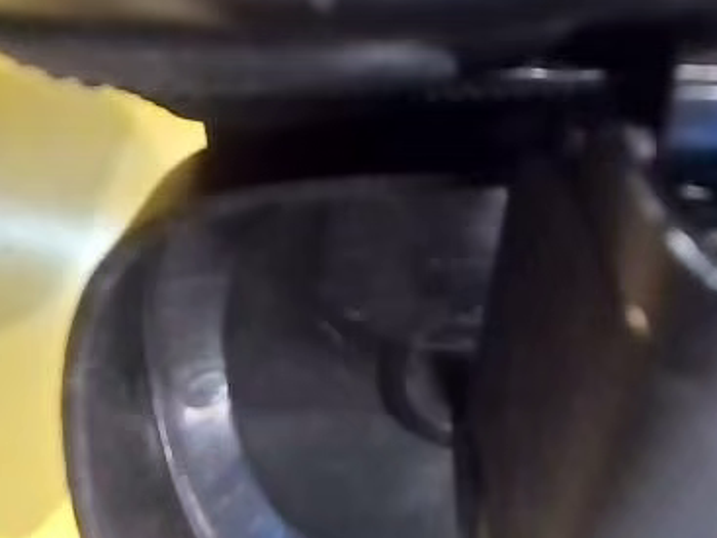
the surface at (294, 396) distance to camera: 10.9 centimeters
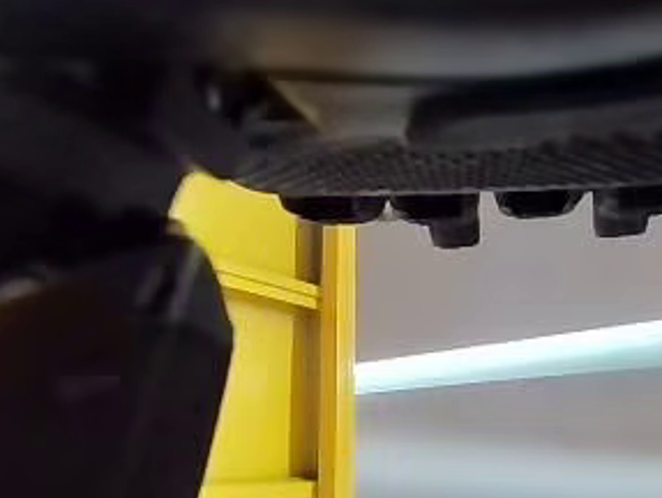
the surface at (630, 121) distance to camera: 5.9 centimeters
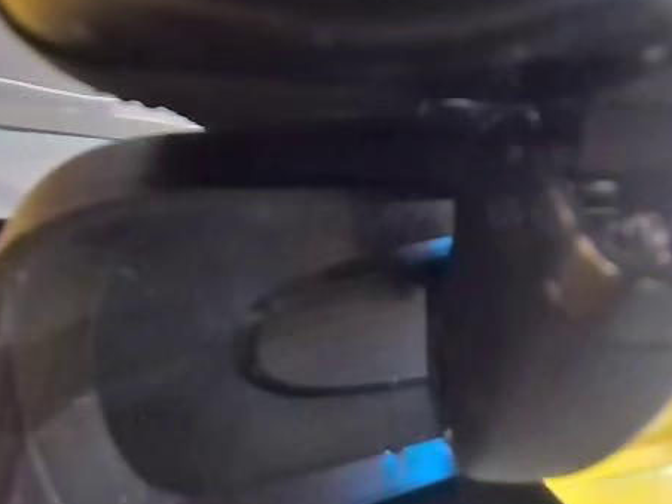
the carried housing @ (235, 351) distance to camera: 9.5 centimeters
